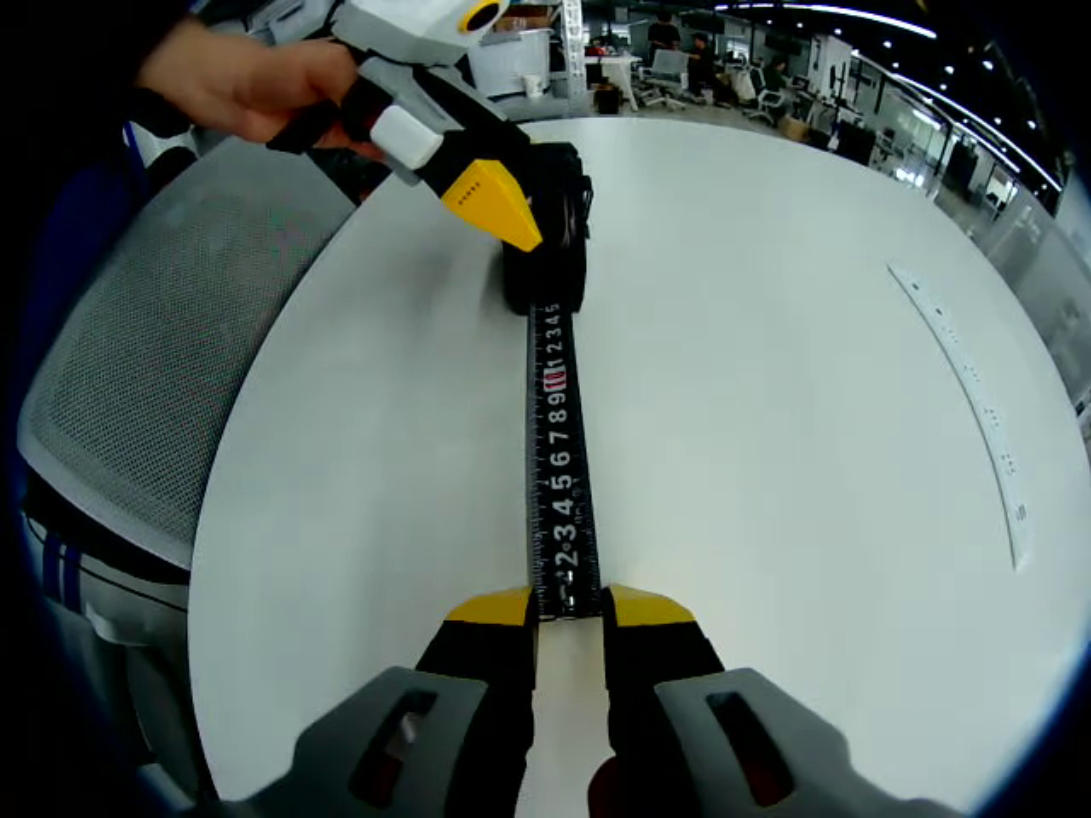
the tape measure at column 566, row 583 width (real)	2.1 centimetres
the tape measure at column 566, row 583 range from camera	10.8 centimetres
